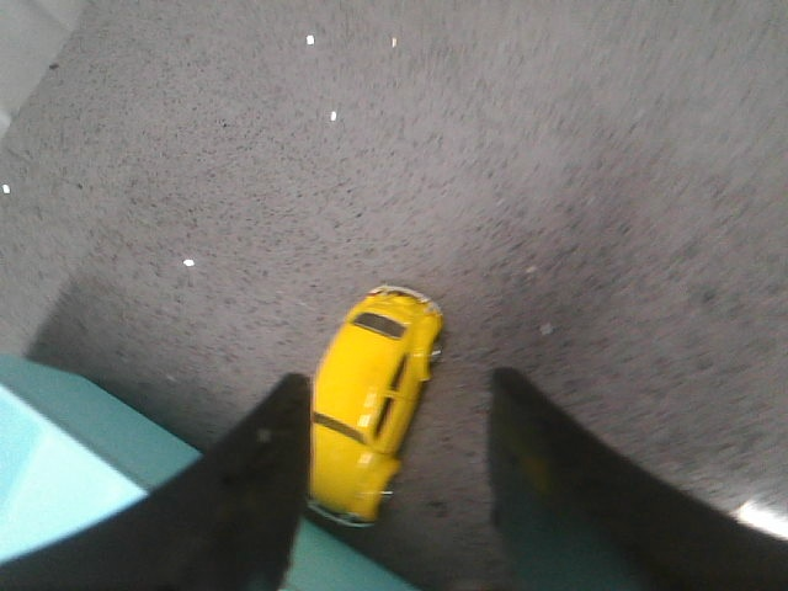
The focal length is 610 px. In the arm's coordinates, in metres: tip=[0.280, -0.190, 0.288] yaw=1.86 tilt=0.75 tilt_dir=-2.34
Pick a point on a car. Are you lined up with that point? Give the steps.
Car: at (384, 350)
Spot straight below the gripper: (542, 448)
Gap right in the image ≈ -0.063 m
Gap up in the image ≈ 0.040 m
Image right, in the arm's axes = (cos(yaw), sin(yaw)) = (cos(1.86), sin(1.86)) = (-0.285, 0.958)
Image up, in the arm's axes = (-sin(yaw), cos(yaw)) = (-0.958, -0.285)
Move = gap right · image right + gap up · image up = -0.063 · (-0.285, 0.958) + 0.040 · (-0.958, -0.285) = (-0.020, -0.072) m
New position = tip + move = (0.280, -0.190) + (-0.020, -0.072) = (0.260, -0.262) m
Length of the move = √((-0.020)² + (-0.072)²) = 0.075 m
Lined up (within 0.02 m)? 0.075 ≥ 0.02, so no
